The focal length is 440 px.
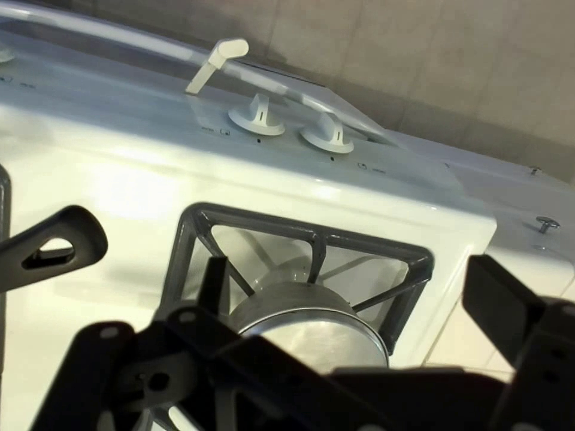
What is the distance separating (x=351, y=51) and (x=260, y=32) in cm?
26.6

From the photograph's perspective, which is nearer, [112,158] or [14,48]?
[112,158]

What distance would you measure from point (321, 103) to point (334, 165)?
12.9 centimetres

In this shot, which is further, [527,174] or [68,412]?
[527,174]

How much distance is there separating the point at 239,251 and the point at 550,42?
53.42 inches

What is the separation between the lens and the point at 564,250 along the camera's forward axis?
21.59 inches

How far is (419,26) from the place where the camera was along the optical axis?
49.87 inches

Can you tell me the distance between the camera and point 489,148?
146.7cm

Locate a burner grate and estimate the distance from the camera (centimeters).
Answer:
[263,222], 40.4 centimeters

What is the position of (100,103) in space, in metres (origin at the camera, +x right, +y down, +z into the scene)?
(-0.162, -0.097, 0.372)

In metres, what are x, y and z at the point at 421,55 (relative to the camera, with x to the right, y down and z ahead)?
(0.389, -0.467, 1.304)

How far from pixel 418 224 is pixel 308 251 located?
0.11 m

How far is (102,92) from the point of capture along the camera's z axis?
393 mm

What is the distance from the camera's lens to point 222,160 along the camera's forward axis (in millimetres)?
373

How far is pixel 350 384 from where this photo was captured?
9.1 cm

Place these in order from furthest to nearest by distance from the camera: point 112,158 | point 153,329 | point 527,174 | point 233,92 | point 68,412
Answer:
point 527,174 > point 233,92 > point 112,158 > point 153,329 > point 68,412

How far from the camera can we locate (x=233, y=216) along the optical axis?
39.6 cm

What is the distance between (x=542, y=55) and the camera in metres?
1.37
